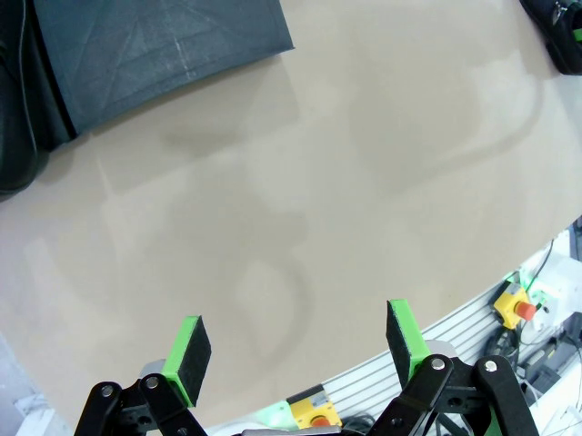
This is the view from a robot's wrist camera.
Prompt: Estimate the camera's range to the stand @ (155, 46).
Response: 237 millimetres.

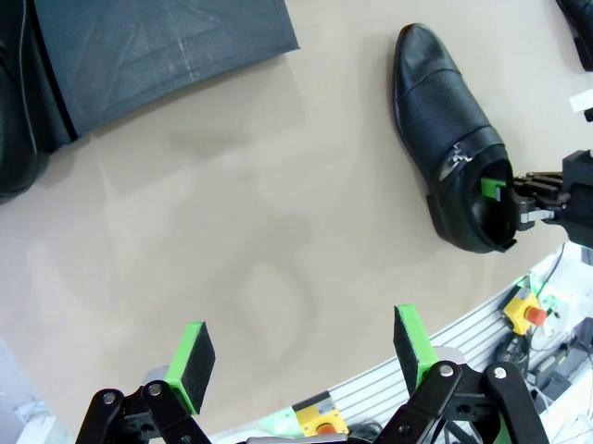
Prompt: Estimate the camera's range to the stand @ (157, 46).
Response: 236 millimetres.

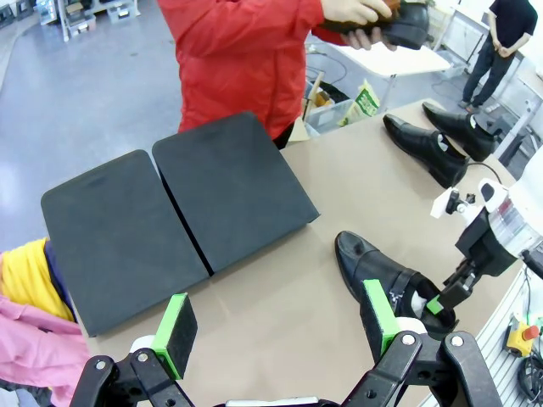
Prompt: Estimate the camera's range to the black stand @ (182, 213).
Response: 478 millimetres.

